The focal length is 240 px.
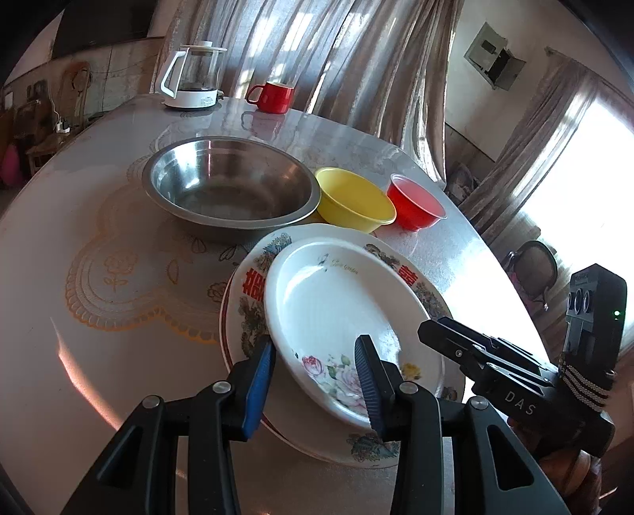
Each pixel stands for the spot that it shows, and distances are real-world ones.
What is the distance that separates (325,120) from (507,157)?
2.190m

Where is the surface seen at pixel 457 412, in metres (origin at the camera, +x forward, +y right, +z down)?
(0.065, 0.050, 0.048)

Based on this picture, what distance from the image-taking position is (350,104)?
4.664 ft

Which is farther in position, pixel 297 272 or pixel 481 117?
pixel 481 117

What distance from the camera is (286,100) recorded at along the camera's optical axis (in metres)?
0.530

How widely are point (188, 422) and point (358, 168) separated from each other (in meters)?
0.508

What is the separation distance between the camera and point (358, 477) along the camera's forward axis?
4.95 inches

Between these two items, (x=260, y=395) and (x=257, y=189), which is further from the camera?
(x=257, y=189)

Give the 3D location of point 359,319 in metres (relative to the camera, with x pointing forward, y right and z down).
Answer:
(0.185, 0.035, 0.034)

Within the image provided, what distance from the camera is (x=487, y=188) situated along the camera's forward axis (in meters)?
1.860

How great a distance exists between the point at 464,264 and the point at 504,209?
7.226ft

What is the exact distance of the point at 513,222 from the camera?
5.756 feet

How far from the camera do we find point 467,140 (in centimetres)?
197.1

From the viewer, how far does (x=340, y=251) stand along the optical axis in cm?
20.1

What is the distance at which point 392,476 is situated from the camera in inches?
5.16

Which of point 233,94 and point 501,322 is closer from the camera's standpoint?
point 501,322

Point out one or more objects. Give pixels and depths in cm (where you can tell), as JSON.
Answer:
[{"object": "white floral plate", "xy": [336, 313], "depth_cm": 17.7}, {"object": "table", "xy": [79, 357]}, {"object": "bigger patterned plate", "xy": [246, 301], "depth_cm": 14.1}]

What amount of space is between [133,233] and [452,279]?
41.5cm
